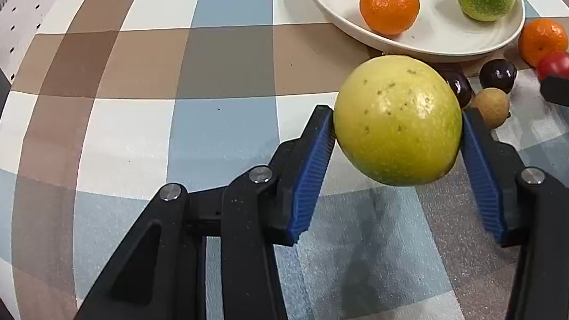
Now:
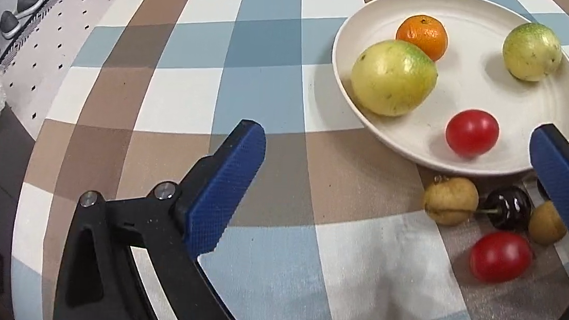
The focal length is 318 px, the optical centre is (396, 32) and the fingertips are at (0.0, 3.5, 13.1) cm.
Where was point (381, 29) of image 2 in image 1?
out of view
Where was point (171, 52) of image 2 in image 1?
out of view
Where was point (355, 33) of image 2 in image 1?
out of view
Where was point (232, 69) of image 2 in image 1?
out of view
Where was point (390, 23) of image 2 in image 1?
out of view
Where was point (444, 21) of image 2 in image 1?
out of view
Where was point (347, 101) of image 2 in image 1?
[314, 2]
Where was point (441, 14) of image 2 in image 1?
out of view
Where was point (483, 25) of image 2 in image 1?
out of view
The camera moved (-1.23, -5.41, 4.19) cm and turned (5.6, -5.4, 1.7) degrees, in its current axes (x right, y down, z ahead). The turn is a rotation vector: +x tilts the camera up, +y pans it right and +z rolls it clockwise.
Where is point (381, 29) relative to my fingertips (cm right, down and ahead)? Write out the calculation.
In image 1: out of view, so can't triangulate
Estimated depth: about 32.5 cm
Right of the camera = (x - centre x) * depth / focal length = (381 - 396) * 32.5 / 318 = -1.5 cm
Down from the camera = (y - centre y) * depth / focal length = (29 - 32) * 32.5 / 318 = -0.3 cm
From the fingertips = (right, down, depth) - fingertips = (-1.5, -0.3, 32.5) - (0.0, 3.5, 13.1) = (-1.5, -3.8, 19.4) cm
Between the fingers? no
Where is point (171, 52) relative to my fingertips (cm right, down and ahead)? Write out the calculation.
In image 1: out of view, so can't triangulate
Estimated depth: about 26.7 cm
Right of the camera: about -23.2 cm
Down from the camera: about 2.0 cm
From the fingertips = (right, down, depth) - fingertips = (-23.2, 2.0, 26.7) - (0.0, 3.5, 13.1) = (-23.2, -1.5, 13.6) cm
Between the fingers? no
